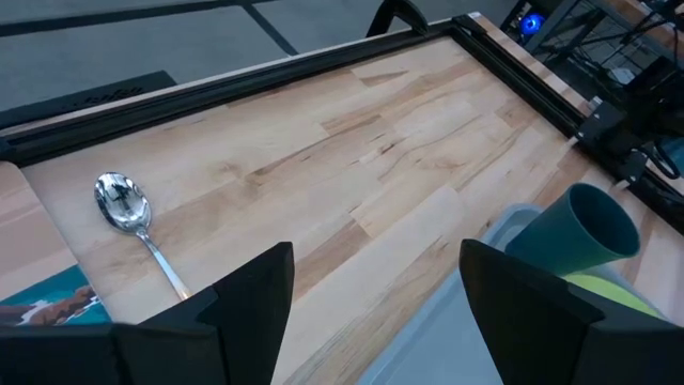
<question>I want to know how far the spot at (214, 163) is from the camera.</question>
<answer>35.0 cm.</answer>
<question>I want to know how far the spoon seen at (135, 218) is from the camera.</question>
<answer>28.1 cm.</answer>
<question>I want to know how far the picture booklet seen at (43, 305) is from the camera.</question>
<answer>23.7 cm.</answer>
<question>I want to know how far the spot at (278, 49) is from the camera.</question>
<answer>186.8 cm.</answer>
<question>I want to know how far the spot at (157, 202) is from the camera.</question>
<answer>30.9 cm.</answer>
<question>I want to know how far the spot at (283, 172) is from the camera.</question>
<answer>37.2 cm.</answer>
